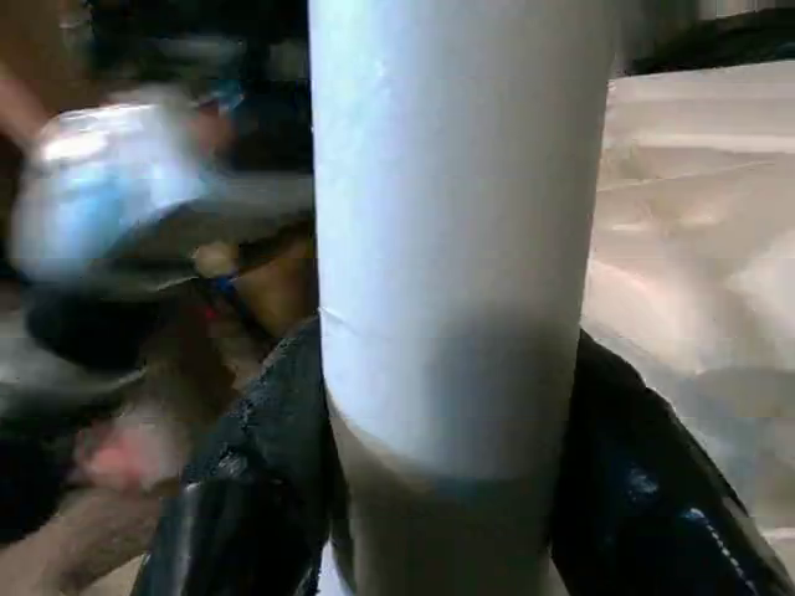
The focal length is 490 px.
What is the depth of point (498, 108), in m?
0.058
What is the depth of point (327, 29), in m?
0.063
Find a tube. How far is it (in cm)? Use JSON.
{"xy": [460, 114], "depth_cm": 5.8}
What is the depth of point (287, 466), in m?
0.066
